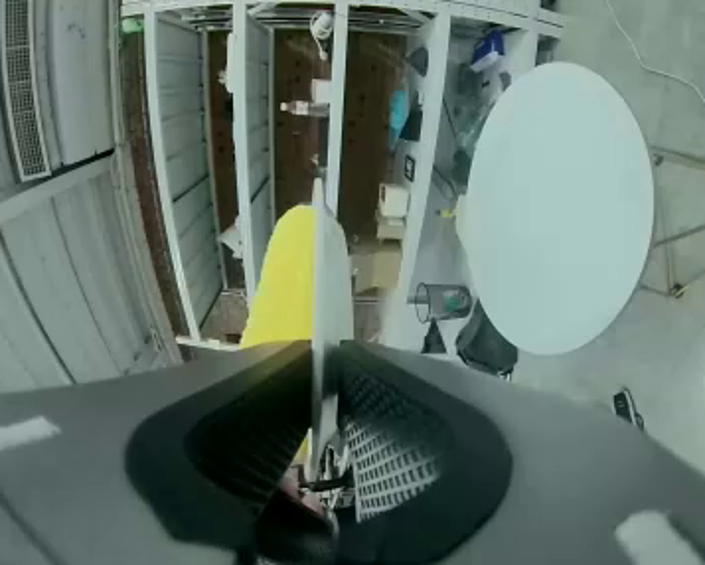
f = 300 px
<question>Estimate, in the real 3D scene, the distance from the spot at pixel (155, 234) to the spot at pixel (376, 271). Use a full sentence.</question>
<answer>distance from the spot at pixel (155, 234) to the spot at pixel (376, 271) is roughly 5.7 ft</answer>
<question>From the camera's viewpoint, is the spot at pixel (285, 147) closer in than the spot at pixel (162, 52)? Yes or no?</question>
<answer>No</answer>
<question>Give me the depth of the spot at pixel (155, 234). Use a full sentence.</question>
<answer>The spot at pixel (155, 234) is at a depth of 6.7 ft.</answer>
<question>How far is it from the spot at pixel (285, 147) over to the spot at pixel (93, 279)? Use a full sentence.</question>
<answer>Measured point to point, the spot at pixel (285, 147) and the spot at pixel (93, 279) are 6.0 ft apart.</answer>
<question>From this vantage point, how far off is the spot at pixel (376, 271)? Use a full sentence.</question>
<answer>The z-distance from the camera to the spot at pixel (376, 271) is 5.1 ft.</answer>
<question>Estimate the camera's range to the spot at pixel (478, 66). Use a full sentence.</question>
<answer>The distance from the camera to the spot at pixel (478, 66) is 3.9 ft.</answer>
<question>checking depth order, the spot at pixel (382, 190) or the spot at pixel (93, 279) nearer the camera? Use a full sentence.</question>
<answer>Depth-wise, of the spot at pixel (382, 190) and the spot at pixel (93, 279), the nearer is the spot at pixel (382, 190).</answer>
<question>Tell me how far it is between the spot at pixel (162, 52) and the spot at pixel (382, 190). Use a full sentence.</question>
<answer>The spot at pixel (382, 190) lies at a distance from the spot at pixel (162, 52) of about 4.2 ft.</answer>
